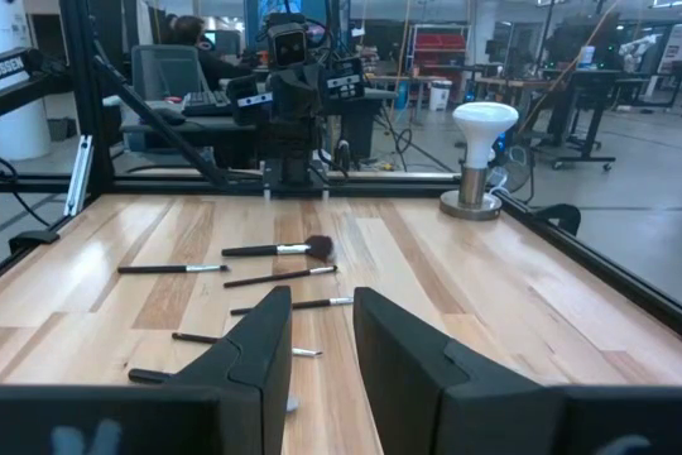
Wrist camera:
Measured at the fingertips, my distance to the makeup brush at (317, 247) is 0.432 metres.
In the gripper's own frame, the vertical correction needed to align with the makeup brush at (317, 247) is 0.155 metres down.
